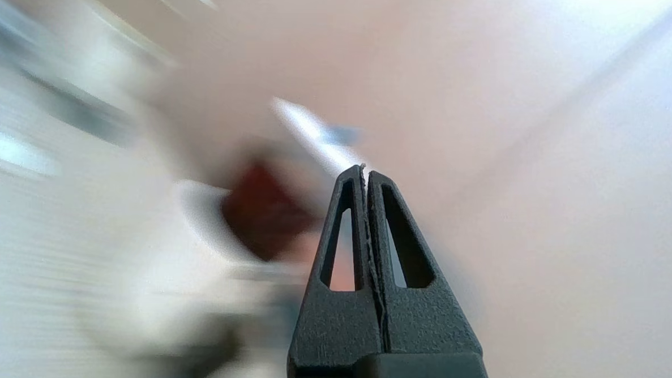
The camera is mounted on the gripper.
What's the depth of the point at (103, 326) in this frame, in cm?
58 centimetres
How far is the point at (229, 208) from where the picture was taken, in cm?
57 centimetres
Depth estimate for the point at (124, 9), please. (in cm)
111 centimetres
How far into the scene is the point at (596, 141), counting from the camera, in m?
1.13 metres
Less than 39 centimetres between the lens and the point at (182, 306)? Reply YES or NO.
NO
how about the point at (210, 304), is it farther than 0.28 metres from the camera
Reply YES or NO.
YES
